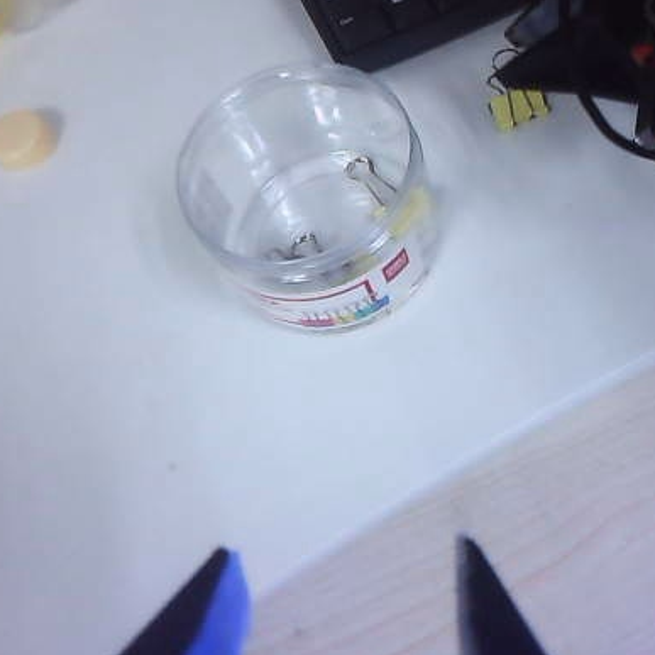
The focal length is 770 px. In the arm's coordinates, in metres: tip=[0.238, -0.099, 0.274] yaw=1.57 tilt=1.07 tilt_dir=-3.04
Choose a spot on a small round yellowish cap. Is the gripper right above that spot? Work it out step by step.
Small round yellowish cap: at (21, 139)
Spot straight below the gripper: below the image
Gap right in the image: about -0.240 m
Gap up in the image: about 0.247 m
Image right, in the arm's axes = (cos(yaw), sin(yaw)) = (cos(1.57), sin(1.57)) = (0.001, 1.000)
Image up, in the arm's axes = (-sin(yaw), cos(yaw)) = (-1.000, 0.001)
Move = gap right * image right + gap up * image up = -0.240 * (0.001, 1.000) + 0.247 * (-1.000, 0.001) = (-0.247, -0.240) m
New position = tip + move = (0.238, -0.099) + (-0.247, -0.240) = (-0.009, -0.339) m
Distance to move = sqrt((-0.247)^2 + (-0.240)^2) = 0.344 m
Lined up (within 0.02 m)? 0.344 >= 0.02, so no
